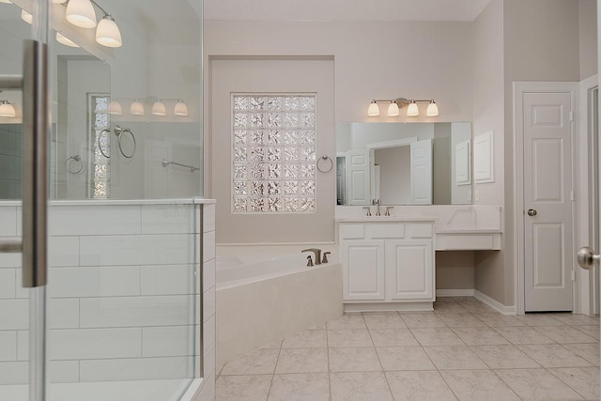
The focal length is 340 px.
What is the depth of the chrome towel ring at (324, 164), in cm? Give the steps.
Endpoints: (324, 154), (324, 173)
Physical size ≈ 20.6 cm
Size in the image = 173 − 154 = 19 px
Depth = focal length × physical size / size in the image = 340 × 20.6 / 19 = 368.6 cm
